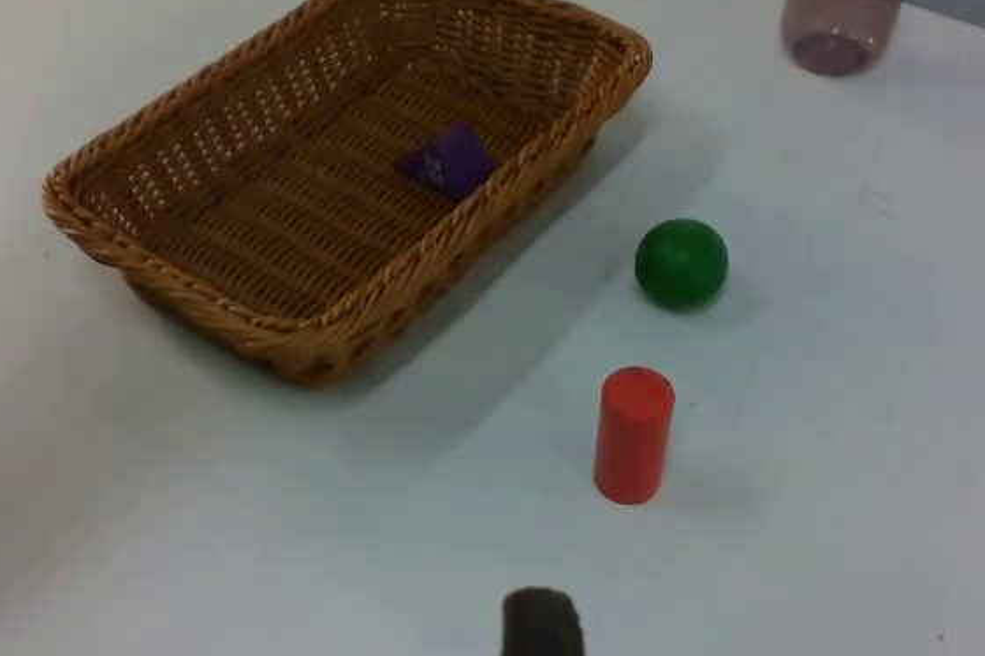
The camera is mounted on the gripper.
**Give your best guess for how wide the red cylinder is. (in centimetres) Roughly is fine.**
3

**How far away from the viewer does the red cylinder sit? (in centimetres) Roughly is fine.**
42

